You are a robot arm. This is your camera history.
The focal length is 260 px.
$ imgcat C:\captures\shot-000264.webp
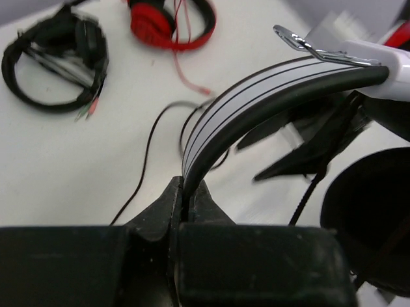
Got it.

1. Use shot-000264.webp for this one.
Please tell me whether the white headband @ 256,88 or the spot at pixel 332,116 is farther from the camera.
spot at pixel 332,116
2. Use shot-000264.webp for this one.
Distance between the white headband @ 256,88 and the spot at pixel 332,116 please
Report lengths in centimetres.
16.5
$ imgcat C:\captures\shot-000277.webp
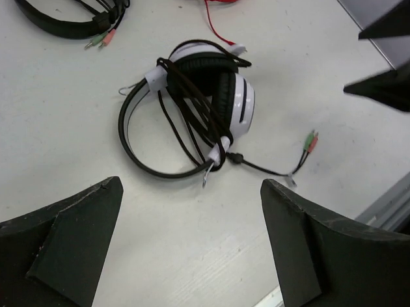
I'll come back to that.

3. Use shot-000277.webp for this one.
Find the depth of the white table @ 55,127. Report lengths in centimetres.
34.0
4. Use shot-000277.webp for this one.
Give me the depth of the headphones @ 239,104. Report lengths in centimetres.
32.1
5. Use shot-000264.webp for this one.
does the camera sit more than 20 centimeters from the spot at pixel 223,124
No
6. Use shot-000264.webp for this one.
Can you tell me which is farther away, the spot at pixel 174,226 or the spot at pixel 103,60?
spot at pixel 103,60
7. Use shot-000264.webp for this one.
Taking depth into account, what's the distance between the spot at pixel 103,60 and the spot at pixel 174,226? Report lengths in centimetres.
46.4
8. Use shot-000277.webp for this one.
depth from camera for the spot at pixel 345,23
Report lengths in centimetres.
59.0
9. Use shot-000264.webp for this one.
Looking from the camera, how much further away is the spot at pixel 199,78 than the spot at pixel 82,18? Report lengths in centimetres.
8.9
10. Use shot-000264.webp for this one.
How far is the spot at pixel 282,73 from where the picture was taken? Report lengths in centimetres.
9.6
